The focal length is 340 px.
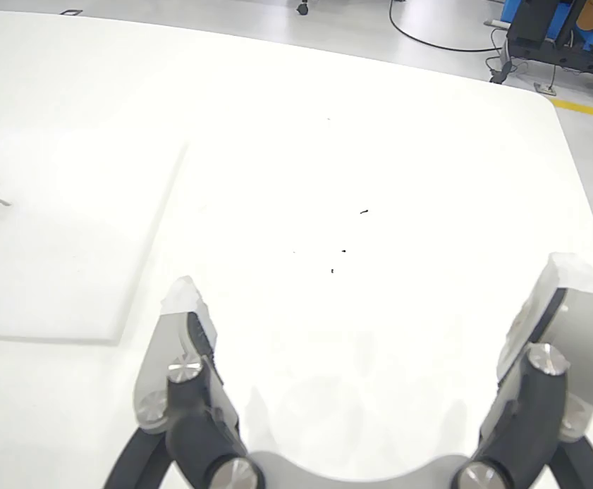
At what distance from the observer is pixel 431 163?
12.01 inches

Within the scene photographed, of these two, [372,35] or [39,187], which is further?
[372,35]

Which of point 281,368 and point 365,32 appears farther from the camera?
point 365,32

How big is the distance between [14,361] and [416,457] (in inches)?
9.44

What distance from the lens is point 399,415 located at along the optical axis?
0.182 metres

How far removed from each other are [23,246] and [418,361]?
0.933 feet

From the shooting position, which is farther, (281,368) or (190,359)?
(281,368)

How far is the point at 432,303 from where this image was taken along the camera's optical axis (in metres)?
0.221

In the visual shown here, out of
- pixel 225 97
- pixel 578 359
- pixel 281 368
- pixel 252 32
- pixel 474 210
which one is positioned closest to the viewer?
pixel 578 359

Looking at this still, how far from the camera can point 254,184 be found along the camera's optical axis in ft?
0.951

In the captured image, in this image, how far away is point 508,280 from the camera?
0.230m

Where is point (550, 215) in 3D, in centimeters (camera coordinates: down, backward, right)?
(-2.6, -26.5, 22.0)

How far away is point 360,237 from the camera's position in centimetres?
25.6

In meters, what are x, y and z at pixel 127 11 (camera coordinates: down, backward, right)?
(-1.497, -2.293, -1.079)

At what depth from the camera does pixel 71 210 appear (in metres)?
0.275

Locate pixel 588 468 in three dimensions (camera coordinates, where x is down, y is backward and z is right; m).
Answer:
(0.051, -0.063, 0.066)

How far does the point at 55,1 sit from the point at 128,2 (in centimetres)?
51.7

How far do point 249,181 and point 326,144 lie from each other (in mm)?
84

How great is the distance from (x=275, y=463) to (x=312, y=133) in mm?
308

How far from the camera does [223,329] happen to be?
0.217m

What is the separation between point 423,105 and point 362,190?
0.156 m

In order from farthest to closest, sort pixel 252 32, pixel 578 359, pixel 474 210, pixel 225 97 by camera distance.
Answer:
1. pixel 252 32
2. pixel 225 97
3. pixel 474 210
4. pixel 578 359

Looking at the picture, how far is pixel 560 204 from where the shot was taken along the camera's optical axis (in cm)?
27.3
